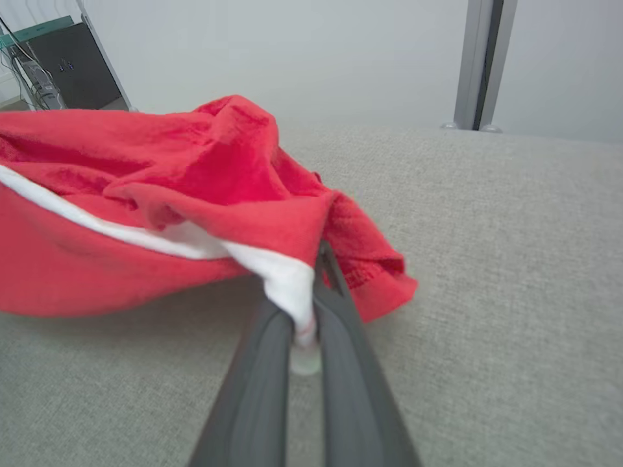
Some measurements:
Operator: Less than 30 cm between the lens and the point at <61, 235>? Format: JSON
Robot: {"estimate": true}
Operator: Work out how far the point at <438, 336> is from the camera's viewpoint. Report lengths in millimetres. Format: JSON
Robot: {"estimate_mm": 154}
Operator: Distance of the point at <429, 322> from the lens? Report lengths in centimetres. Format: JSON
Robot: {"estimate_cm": 16.0}
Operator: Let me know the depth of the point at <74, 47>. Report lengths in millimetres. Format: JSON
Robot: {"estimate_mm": 1706}
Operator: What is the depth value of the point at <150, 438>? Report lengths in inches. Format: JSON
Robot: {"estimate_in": 5.5}
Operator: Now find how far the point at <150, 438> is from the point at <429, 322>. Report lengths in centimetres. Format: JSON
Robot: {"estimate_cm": 14.1}
